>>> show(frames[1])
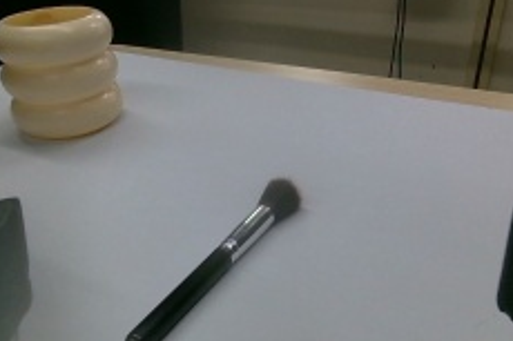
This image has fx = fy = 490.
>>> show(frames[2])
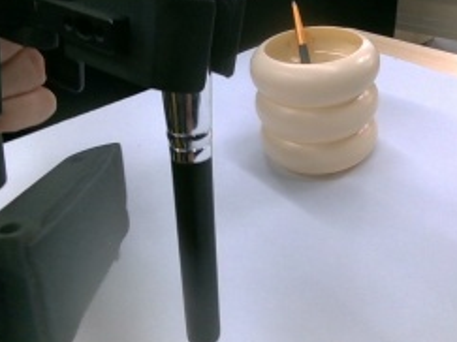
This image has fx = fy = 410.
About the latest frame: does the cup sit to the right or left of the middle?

right

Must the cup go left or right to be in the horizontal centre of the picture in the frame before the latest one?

right

